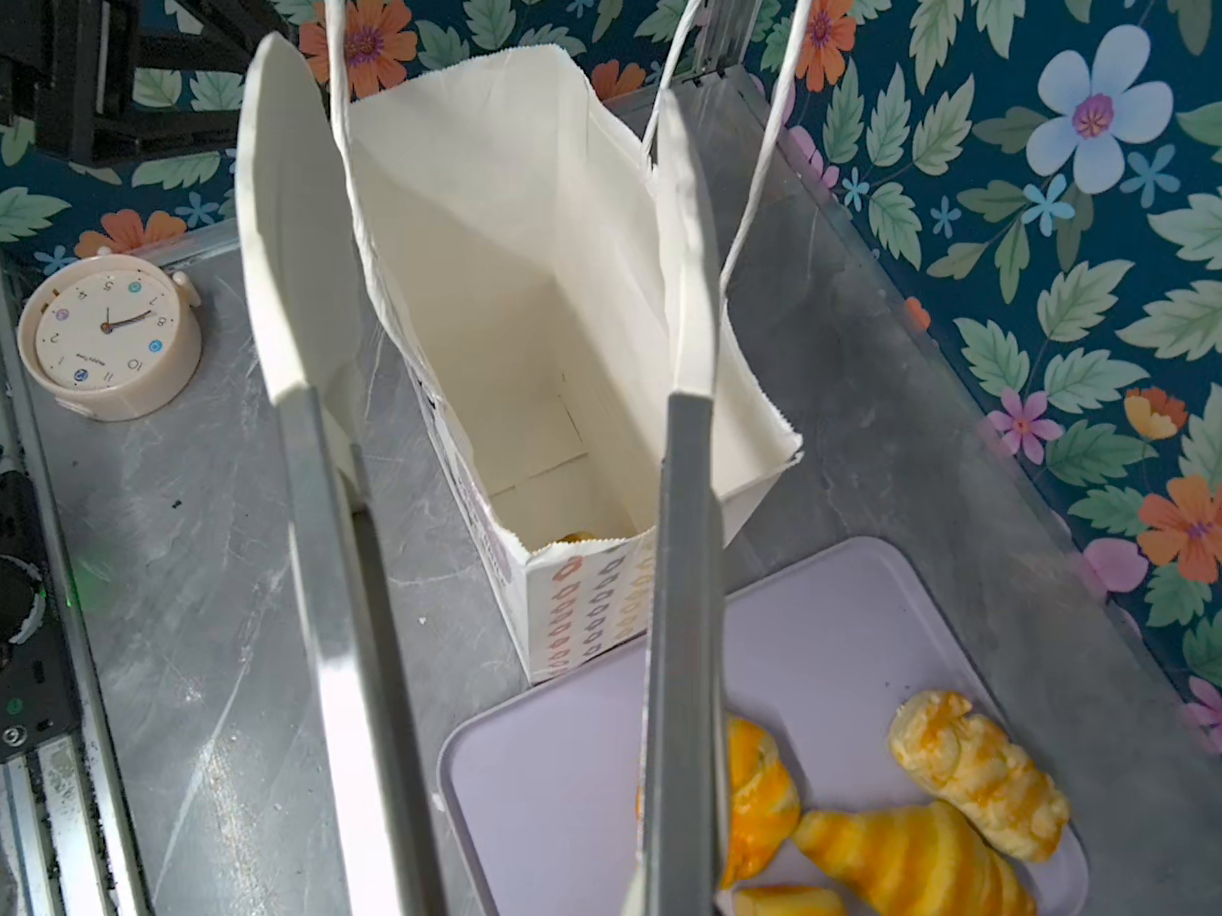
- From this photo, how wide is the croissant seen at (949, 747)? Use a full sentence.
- A gripper closing on the croissant seen at (949, 747) needs an opening of about 53 mm.
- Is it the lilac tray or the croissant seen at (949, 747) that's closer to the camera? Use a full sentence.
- Comparing how far the lilac tray and the croissant seen at (949, 747) are from the camera, the nearer is the croissant.
